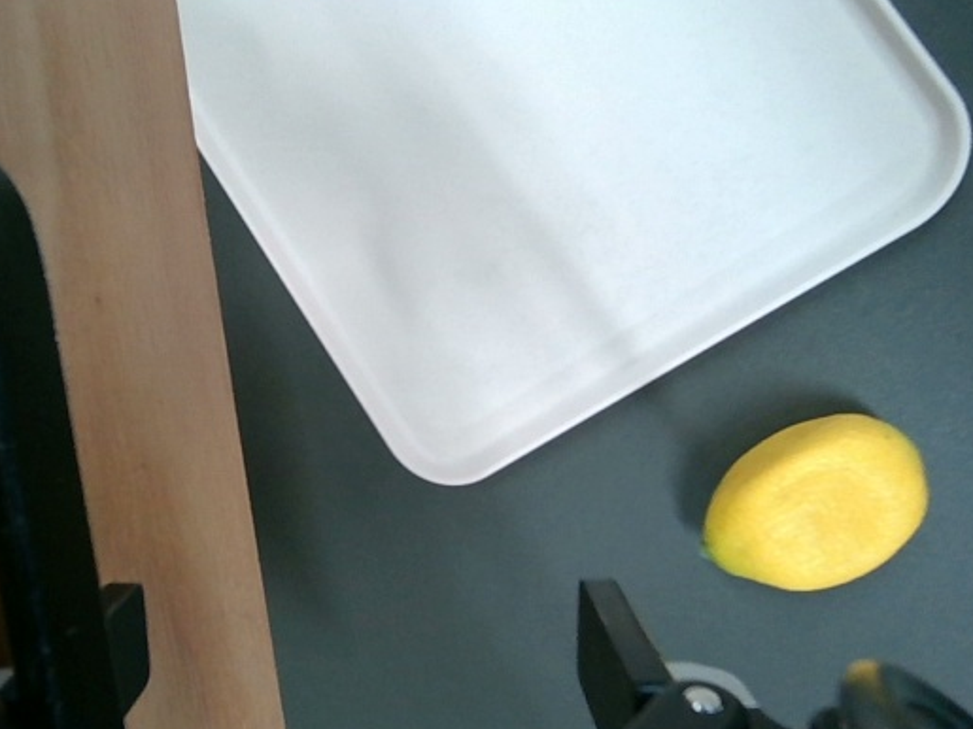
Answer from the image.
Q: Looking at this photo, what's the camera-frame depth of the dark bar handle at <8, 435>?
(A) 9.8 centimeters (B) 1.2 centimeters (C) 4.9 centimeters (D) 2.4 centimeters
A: A
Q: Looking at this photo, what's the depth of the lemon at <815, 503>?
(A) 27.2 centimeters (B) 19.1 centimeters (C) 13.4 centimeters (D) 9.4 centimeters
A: A
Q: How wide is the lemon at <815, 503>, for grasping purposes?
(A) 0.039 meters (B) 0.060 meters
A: B
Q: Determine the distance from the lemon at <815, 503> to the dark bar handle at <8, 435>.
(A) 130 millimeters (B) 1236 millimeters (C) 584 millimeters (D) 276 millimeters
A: D
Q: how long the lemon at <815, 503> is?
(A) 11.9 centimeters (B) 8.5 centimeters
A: B
